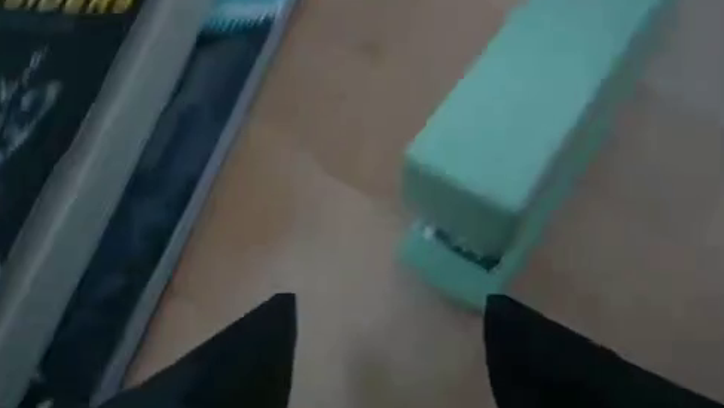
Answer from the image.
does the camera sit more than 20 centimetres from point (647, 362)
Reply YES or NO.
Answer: NO
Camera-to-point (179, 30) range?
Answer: Roughly 18.2 centimetres
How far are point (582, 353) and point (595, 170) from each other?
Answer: Roughly 7.8 centimetres
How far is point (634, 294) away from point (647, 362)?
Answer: Roughly 1.7 centimetres
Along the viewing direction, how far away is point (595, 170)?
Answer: Roughly 13.8 centimetres
